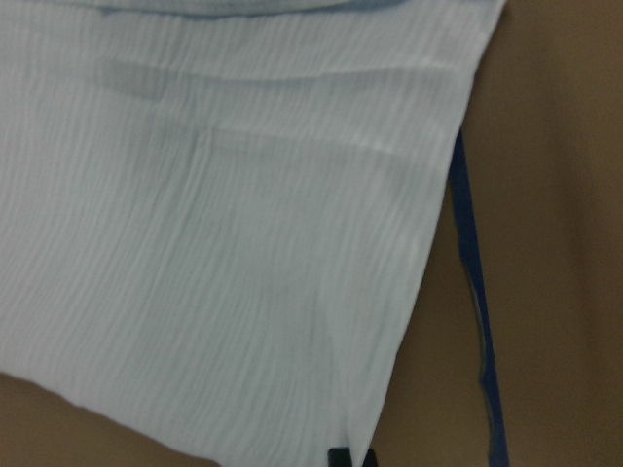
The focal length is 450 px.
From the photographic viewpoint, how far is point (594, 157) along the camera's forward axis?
0.212m

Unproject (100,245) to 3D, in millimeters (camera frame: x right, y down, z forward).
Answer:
(-119, 8, 253)

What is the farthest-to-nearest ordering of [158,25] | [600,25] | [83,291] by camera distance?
[83,291], [158,25], [600,25]

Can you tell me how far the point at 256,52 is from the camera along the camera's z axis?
0.231 m

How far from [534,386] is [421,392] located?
0.055 meters

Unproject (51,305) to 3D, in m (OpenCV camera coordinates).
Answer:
(-0.150, 0.042, 0.258)

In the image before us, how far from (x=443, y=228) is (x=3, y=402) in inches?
10.86

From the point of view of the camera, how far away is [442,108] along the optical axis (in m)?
0.219

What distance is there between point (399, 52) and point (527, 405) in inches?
7.34

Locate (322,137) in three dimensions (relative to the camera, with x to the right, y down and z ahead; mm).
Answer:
(5, -48, 229)

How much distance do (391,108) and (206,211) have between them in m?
0.111

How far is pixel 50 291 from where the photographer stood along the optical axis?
0.848 ft

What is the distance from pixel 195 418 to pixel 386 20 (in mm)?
224

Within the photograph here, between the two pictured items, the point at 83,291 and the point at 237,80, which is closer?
the point at 237,80

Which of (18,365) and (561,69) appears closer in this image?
(561,69)

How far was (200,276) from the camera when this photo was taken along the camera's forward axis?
246 millimetres

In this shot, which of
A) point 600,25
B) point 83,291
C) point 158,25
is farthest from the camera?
point 83,291

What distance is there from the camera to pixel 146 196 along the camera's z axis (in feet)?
0.809

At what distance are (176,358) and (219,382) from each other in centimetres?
2.8

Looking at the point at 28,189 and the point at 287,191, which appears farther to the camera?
the point at 28,189

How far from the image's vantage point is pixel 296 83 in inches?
9.08

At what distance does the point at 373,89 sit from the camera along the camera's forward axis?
226mm

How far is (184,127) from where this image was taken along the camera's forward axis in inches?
9.43
